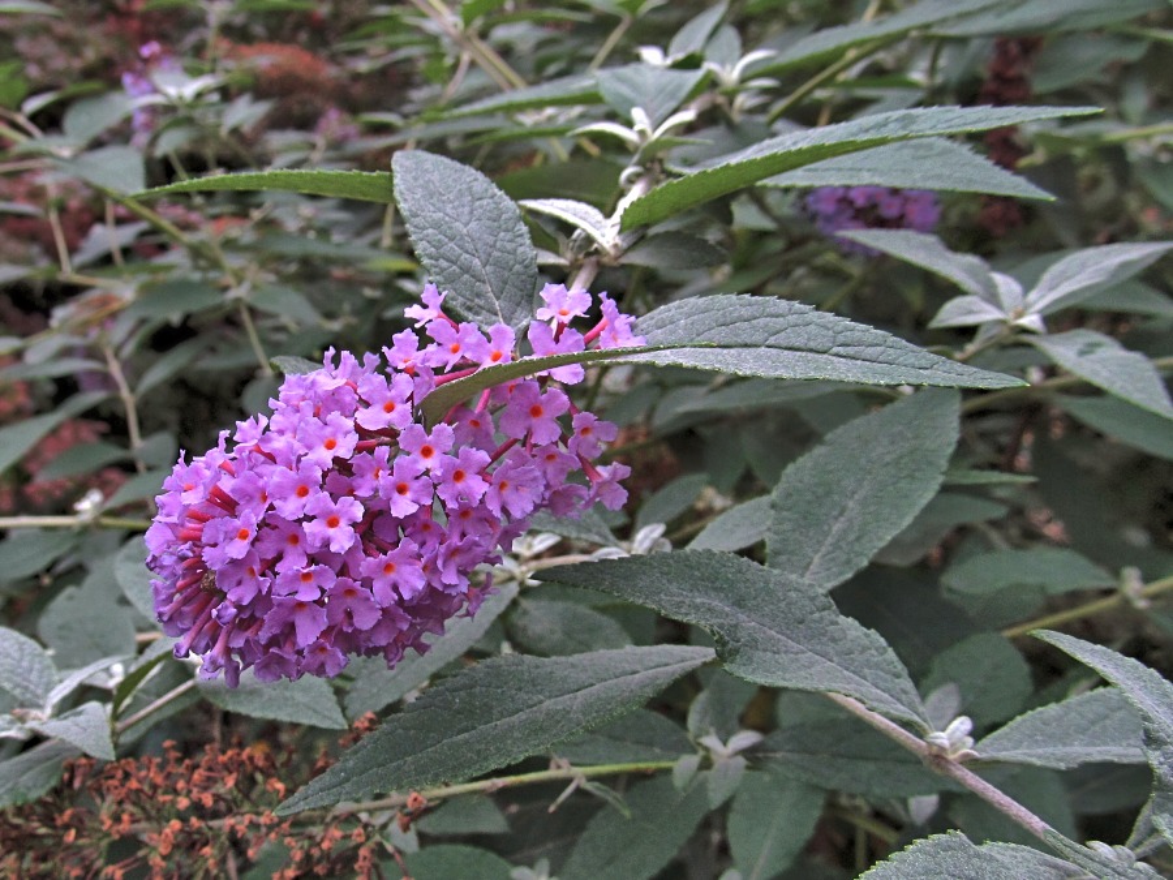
[INFO] sensor-to-lance-shaped leaf at (751, 352) distance: 211 millimeters
[INFO] Euclidean distance the lance-shaped leaf at (751, 352) to point (499, 708): 77 millimeters
[INFO] estimated depth of the green stem at (506, 785): 274 millimeters
[INFO] farther one between point (725, 436) and point (499, 708): Point (725, 436)
[INFO] point (409, 755) camera depth: 226 millimeters
[INFO] measured depth of point (203, 476): 223 millimeters
